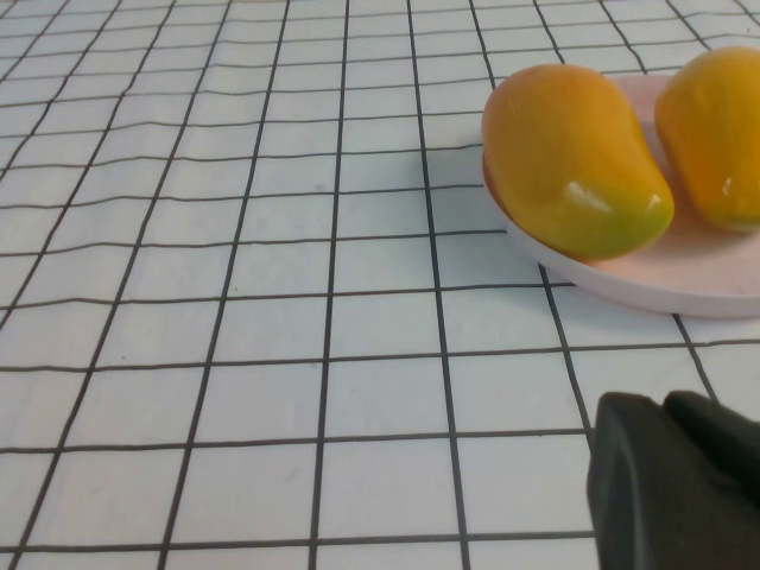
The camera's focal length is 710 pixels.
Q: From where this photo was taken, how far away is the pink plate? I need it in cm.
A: about 31.6 cm
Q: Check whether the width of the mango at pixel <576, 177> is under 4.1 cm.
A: no
